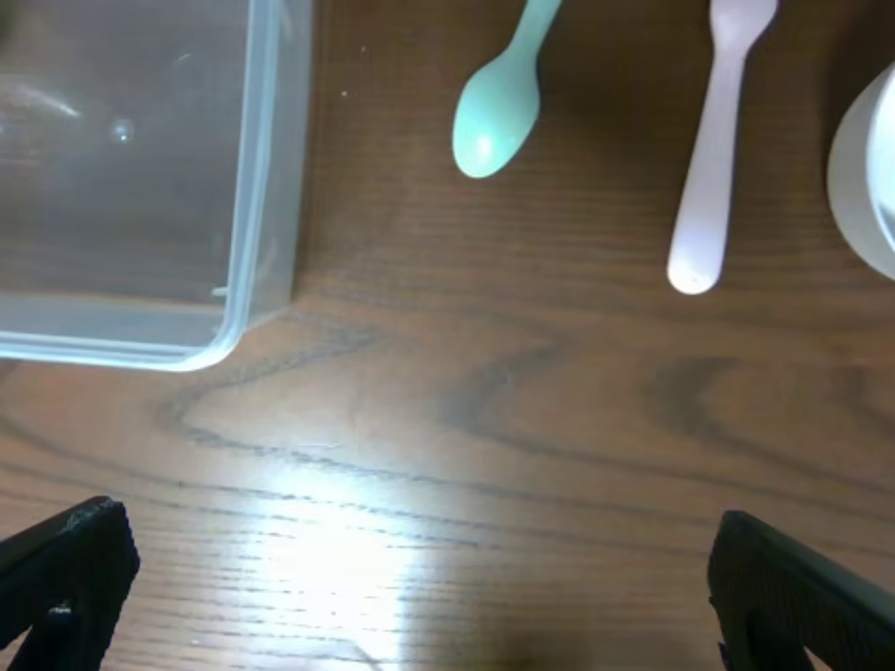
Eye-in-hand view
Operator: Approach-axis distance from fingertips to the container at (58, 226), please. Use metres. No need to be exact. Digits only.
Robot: 0.21
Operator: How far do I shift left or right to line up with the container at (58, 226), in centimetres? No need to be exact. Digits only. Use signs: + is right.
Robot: -17
